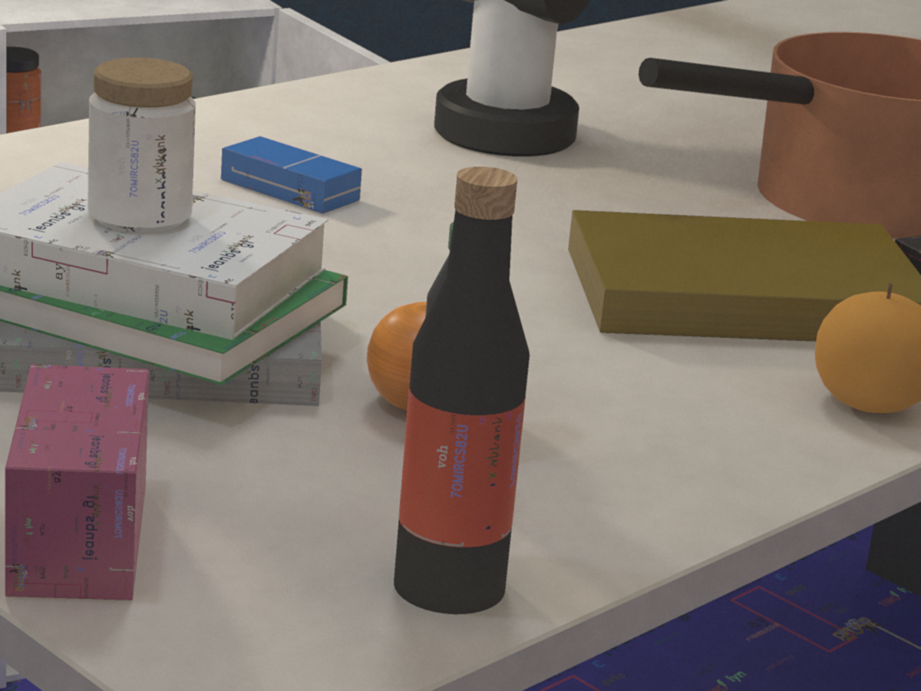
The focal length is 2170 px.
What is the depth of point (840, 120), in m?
1.706
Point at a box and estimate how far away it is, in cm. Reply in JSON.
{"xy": [729, 272], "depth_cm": 153.5}
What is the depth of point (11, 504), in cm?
108.9
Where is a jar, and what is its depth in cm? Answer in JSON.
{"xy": [141, 145], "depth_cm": 132.9}
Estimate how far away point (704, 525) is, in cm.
124.8
